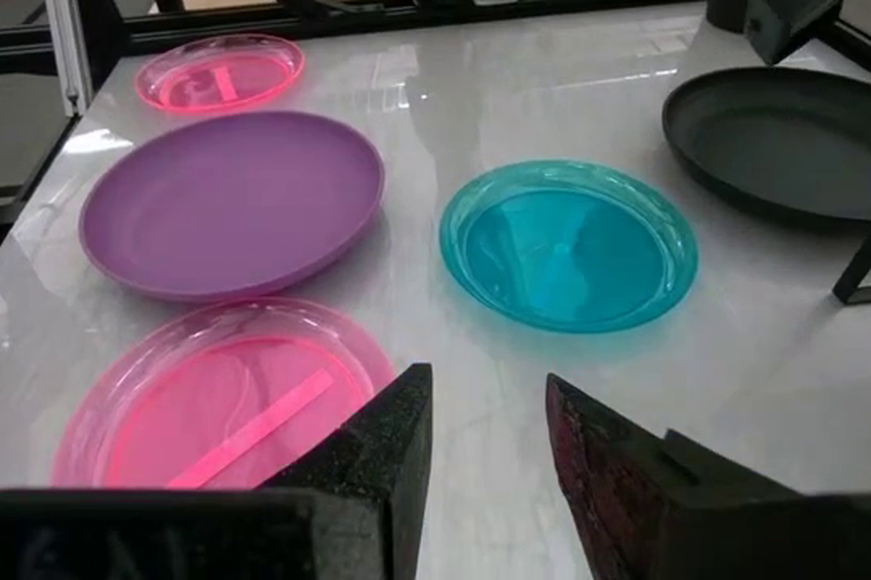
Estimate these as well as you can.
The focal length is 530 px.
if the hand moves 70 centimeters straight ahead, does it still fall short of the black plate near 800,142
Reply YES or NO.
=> NO
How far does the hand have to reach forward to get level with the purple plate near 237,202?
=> About 274 millimeters, forward only.
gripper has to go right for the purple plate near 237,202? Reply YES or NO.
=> NO
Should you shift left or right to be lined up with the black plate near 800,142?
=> Easy: right.
